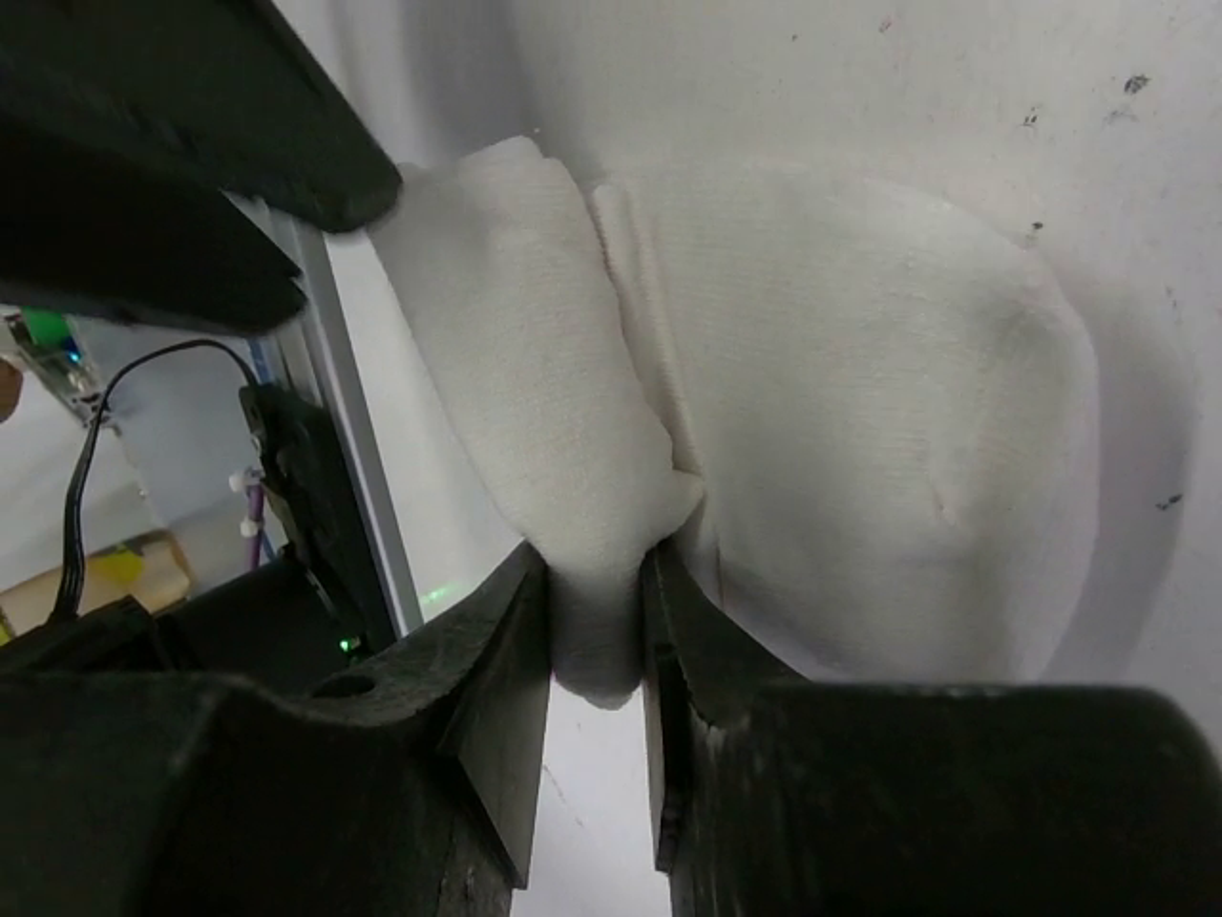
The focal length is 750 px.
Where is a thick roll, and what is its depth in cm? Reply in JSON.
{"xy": [545, 402], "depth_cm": 12.5}
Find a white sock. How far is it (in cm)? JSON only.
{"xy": [860, 383], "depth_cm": 10.8}
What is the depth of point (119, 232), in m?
0.105
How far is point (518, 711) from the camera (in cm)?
10.6
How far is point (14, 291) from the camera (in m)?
0.094
